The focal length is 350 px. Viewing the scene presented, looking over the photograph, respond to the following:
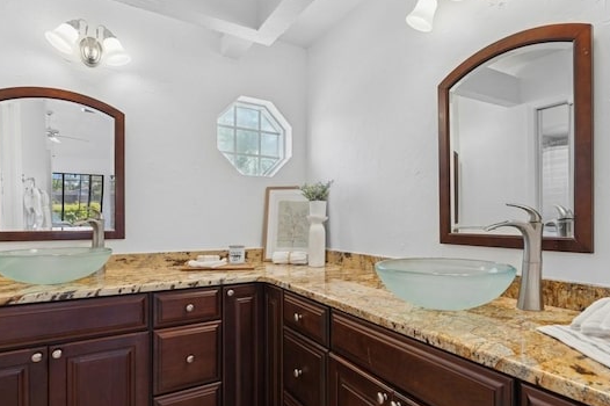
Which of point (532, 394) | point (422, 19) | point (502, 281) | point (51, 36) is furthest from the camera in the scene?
point (51, 36)

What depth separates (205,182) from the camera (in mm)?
2415

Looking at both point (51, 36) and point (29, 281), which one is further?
point (51, 36)

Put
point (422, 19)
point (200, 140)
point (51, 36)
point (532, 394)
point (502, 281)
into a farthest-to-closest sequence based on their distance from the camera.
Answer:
point (200, 140), point (51, 36), point (422, 19), point (502, 281), point (532, 394)

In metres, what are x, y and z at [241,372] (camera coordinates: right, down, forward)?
(-0.32, 0.88, 1.82)

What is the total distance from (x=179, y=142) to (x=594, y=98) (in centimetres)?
214

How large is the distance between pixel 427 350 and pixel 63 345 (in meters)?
1.46

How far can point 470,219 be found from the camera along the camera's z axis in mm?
1501

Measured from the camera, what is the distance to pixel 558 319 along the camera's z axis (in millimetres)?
1023

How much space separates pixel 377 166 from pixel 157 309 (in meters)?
1.36

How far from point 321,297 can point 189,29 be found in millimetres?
1968

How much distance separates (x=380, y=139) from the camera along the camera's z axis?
202cm

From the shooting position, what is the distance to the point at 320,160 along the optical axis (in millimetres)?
2595

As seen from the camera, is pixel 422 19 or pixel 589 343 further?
pixel 422 19

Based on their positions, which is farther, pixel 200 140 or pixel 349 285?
pixel 200 140

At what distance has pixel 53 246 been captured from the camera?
6.53ft

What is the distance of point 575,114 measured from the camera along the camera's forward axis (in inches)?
44.8

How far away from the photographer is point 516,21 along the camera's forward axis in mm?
1350

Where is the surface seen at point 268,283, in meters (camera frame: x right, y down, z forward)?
(-0.19, 0.43, 1.85)

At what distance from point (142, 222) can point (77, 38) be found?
3.41 ft

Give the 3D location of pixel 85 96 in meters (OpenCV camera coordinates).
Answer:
(-1.22, -0.59, 2.11)

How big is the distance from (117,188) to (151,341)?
0.95 metres

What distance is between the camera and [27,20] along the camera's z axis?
200cm
